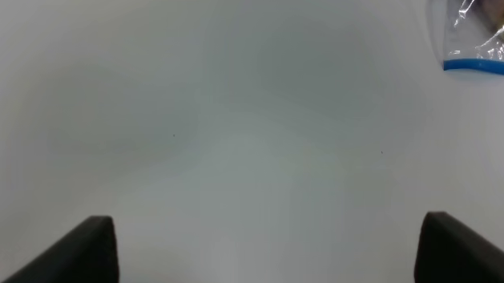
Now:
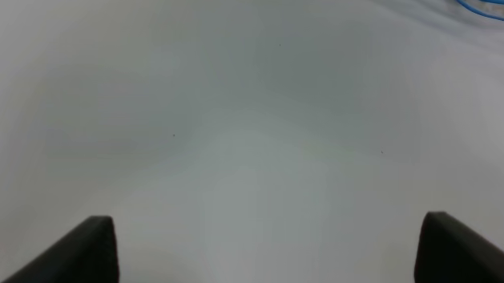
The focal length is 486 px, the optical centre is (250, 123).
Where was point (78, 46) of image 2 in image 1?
[78, 45]
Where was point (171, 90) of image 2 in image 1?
[172, 90]
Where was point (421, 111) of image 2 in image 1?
[420, 112]
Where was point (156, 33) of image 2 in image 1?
[156, 33]
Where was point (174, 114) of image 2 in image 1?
[174, 114]
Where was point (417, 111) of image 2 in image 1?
[417, 113]
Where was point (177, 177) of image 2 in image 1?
[177, 177]
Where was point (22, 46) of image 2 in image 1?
[21, 45]
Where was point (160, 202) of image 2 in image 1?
[160, 202]
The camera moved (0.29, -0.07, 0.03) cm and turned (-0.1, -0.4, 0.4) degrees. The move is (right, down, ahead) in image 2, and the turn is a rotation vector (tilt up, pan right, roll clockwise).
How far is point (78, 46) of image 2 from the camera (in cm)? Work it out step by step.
In image 1: (78, 45)
Lens distortion: small
Corrected for the turn = (78, 45) rotated by (0.1, 0.4, -0.4) degrees = (81, 46)
Parallax in x = 81 - 78 = 3 px, too small to triangulate
Depth by eye ~ 47.7 cm
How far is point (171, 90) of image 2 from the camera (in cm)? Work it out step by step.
In image 1: (172, 90)
Lens distortion: small
Corrected for the turn = (172, 90) rotated by (0.1, 0.4, -0.4) degrees = (175, 90)
Parallax in x = 175 - 171 = 4 px, too small to triangulate
Depth by eye ~ 44.5 cm
